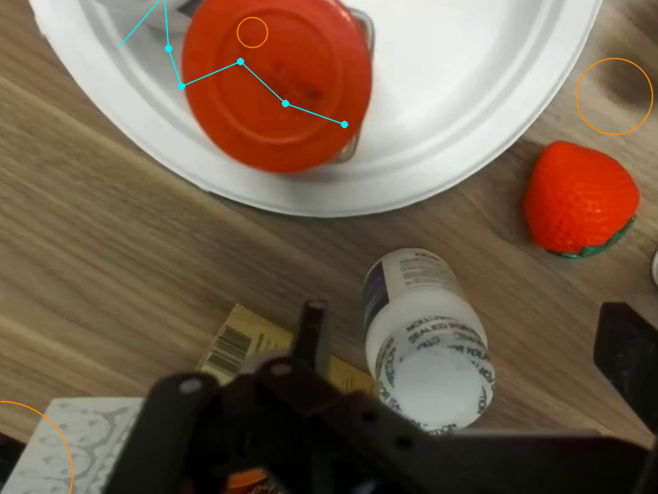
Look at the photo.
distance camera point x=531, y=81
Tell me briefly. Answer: Roughly 19.6 cm from the viewpoint.
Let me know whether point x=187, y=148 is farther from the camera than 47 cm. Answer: nope
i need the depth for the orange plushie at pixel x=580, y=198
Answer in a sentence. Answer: I'd say 18.7 cm.
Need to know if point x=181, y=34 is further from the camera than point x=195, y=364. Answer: nope
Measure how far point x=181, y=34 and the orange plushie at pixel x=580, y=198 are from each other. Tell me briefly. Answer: Just about 17.2 cm.
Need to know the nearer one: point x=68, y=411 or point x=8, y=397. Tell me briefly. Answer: Closer: point x=68, y=411
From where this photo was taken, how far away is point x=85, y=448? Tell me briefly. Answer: About 17.5 cm from the camera.
